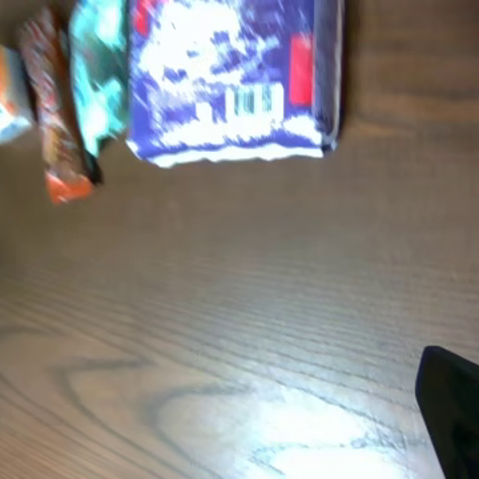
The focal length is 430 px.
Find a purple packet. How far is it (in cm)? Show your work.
Pixel: (236, 59)
Opposite edges: (131, 83), (339, 83)
Span in pixels = 339 − 131 = 208 px
Real span ≈ 12.8 cm
Depth = focal length × real span / span in pixels = 430 × 12.8 / 208 = 26.5 cm
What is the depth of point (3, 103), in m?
0.374
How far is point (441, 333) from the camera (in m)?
0.247
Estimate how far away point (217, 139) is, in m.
0.259
